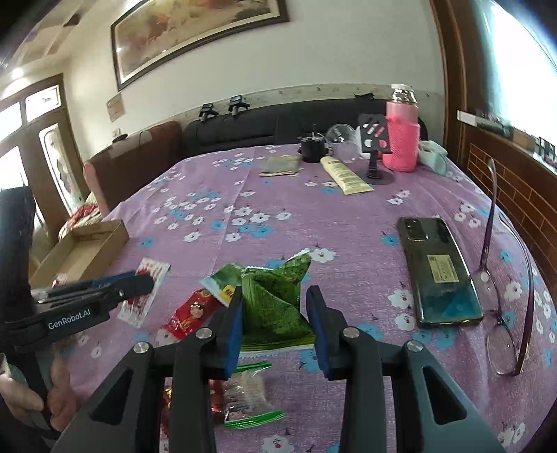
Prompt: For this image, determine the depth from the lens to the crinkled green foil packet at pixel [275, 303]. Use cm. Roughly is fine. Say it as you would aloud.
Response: Eleven centimetres.

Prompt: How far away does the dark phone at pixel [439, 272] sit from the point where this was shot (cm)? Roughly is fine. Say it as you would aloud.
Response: Seventeen centimetres.

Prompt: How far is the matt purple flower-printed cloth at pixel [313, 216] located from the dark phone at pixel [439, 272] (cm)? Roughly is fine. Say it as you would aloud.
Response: Eighteen centimetres.

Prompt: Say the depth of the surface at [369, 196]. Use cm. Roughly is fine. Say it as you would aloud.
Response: Thirty-two centimetres.

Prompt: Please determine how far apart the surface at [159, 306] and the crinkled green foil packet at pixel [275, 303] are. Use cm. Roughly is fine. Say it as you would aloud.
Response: Seventeen centimetres.

